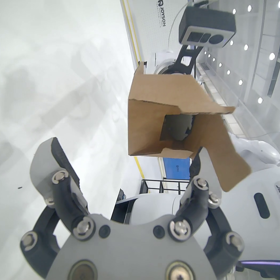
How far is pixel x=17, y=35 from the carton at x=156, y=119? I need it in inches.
8.0 inches

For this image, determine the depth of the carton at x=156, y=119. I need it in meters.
0.133 meters

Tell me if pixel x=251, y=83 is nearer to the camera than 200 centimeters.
Nope

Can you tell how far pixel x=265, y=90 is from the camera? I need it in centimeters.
384.2 centimeters

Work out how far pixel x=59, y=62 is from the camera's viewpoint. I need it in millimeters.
201 millimeters

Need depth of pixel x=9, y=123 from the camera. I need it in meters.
0.131 meters

